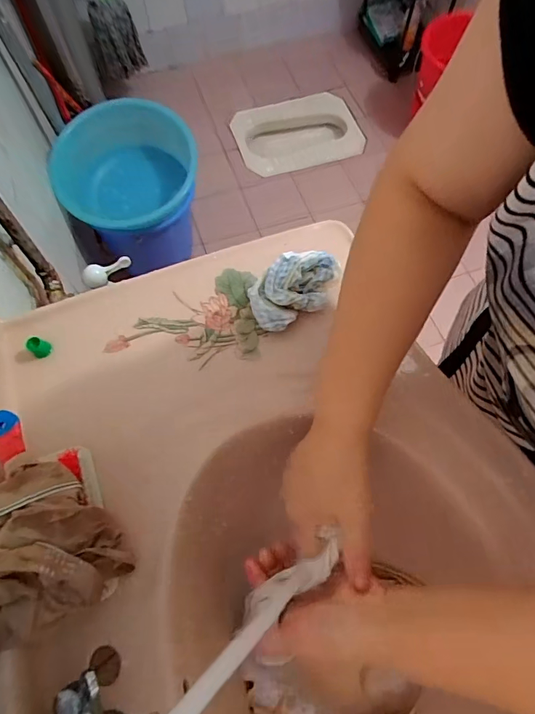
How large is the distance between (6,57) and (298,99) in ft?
3.07

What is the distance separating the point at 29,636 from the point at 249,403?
0.25m

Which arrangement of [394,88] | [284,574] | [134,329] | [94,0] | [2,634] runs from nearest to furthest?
[2,634]
[284,574]
[134,329]
[94,0]
[394,88]

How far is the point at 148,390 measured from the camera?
1.410 ft

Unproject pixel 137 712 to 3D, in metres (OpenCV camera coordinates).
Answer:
(-0.100, 0.275, 0.325)

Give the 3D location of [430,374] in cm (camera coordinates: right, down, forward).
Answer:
(16.8, 1.8, 43.1)

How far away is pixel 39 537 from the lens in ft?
1.03

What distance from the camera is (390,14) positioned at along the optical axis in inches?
57.83

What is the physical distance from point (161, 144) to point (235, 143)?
0.49 m

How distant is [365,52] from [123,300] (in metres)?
1.49

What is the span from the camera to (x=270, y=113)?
1.53m

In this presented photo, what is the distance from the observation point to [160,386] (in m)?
0.43

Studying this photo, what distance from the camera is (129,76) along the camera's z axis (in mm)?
1311

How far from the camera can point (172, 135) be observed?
3.358 feet

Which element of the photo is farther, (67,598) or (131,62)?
(131,62)

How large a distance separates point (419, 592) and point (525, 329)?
20.1 cm

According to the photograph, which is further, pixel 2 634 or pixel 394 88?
pixel 394 88

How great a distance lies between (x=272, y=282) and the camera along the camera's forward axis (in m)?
0.42

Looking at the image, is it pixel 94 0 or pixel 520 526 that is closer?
pixel 520 526

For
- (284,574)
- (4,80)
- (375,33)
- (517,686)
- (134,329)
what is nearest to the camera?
(517,686)

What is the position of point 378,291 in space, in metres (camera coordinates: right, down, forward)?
(0.087, -0.051, 0.330)

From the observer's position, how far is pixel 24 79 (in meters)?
0.89

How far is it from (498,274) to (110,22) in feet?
4.37
